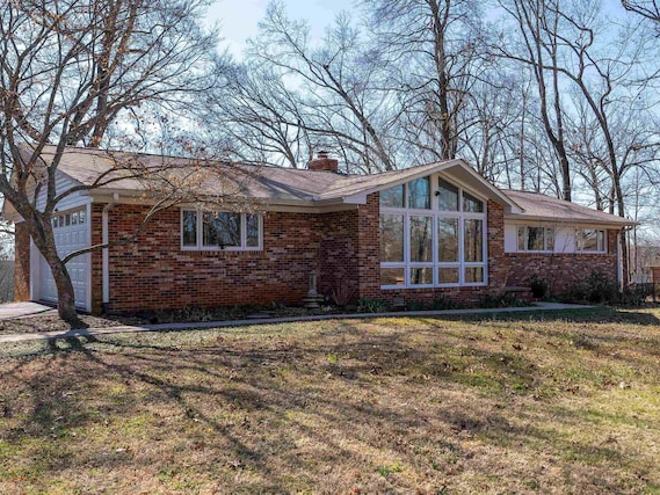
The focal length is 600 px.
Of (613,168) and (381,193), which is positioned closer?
(381,193)

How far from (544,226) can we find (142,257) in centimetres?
1334

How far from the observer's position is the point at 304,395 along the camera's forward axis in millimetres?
6360

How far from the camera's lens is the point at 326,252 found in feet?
49.4

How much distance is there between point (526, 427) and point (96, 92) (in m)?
9.93

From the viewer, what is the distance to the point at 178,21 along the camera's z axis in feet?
41.9

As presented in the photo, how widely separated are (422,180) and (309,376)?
905cm

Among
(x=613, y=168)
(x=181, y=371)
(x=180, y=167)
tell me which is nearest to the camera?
(x=181, y=371)

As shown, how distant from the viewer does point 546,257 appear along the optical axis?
1997 cm

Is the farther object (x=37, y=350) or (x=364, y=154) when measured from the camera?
(x=364, y=154)

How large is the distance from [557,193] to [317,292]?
88.5 ft

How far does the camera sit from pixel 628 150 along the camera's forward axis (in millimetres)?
30271

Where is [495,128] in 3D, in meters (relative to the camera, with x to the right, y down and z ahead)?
(8.19, -5.90, 29.58)

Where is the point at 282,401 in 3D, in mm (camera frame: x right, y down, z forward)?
(-489, 1586, 6122)

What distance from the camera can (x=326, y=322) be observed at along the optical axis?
38.3ft

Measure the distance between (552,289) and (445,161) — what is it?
753 cm

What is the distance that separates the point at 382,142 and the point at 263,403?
86.3 feet

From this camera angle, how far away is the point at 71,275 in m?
13.9

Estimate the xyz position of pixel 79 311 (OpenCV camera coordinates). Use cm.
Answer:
(-546, 139, 1292)

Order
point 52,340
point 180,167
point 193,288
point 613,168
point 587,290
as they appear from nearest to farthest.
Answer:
1. point 52,340
2. point 180,167
3. point 193,288
4. point 587,290
5. point 613,168

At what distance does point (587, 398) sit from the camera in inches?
263

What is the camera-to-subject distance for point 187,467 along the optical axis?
14.4ft

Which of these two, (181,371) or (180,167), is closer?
(181,371)
